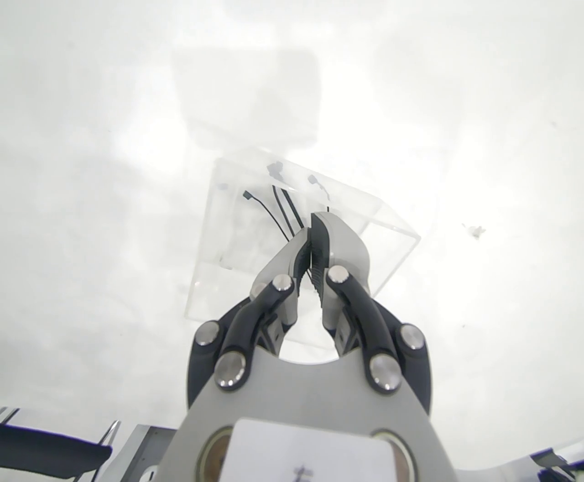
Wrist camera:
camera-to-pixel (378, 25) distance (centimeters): 9.0
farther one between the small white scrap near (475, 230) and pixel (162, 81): small white scrap near (475, 230)
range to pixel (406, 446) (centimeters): 4.9
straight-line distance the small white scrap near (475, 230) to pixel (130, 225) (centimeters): 23.0
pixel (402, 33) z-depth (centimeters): 9.1
